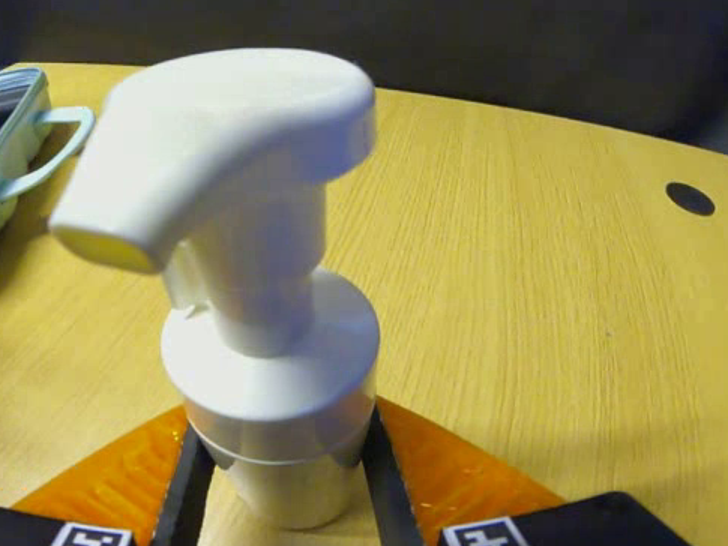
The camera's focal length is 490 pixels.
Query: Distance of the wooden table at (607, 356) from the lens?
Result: 27.5 cm.
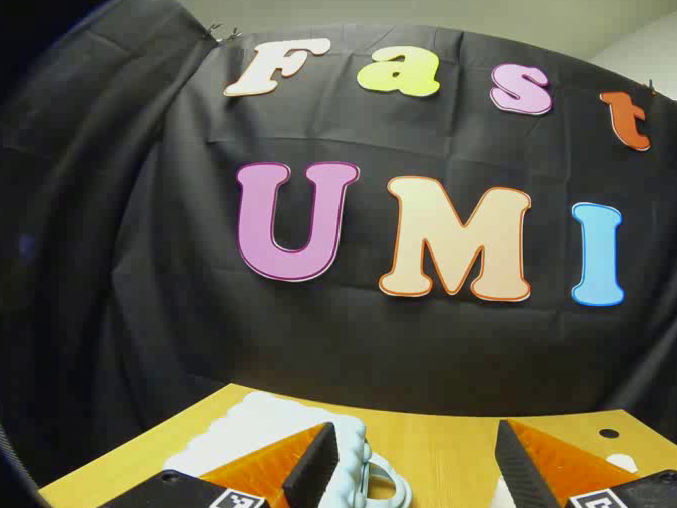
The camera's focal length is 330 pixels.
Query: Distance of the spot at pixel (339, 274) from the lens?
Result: 60.3 cm.
